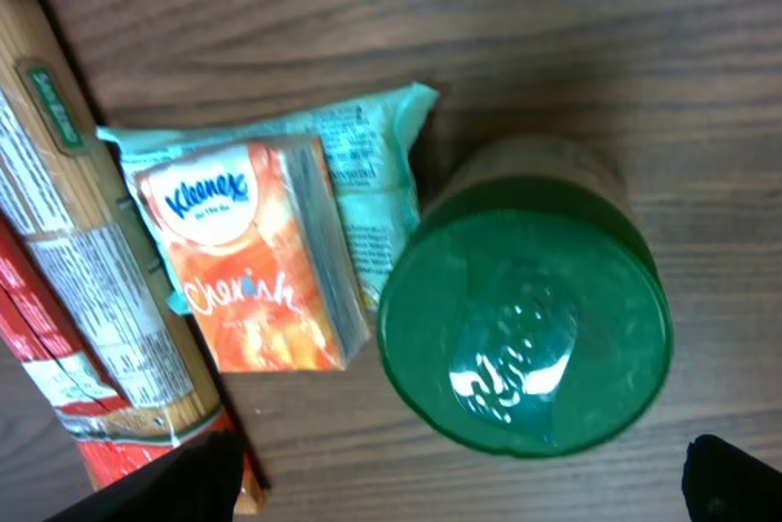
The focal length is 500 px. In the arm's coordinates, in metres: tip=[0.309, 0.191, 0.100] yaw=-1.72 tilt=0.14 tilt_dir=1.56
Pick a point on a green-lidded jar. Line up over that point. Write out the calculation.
Green-lidded jar: at (519, 314)
Going straight down, the gripper lands at: (478, 384)
Gap right in the image ≈ 0.008 m
Gap up in the image ≈ 0.018 m
Image right, in the arm's axes = (cos(yaw), sin(yaw)) = (cos(-1.72), sin(-1.72)) = (-0.149, -0.989)
Image up, in the arm's axes = (-sin(yaw), cos(yaw)) = (0.989, -0.149)
Move = gap right * image right + gap up * image up = 0.008 * (-0.149, -0.989) + 0.018 * (0.989, -0.149) = (0.017, -0.011) m
Target = tip + move = (0.309, 0.191) + (0.017, -0.011) = (0.326, 0.180) m
Distance to move = sqrt(0.017^2 + (-0.011)^2) = 0.02025 m
Already lined up (within 0.02 m)? 0.02025 >= 0.02, so no
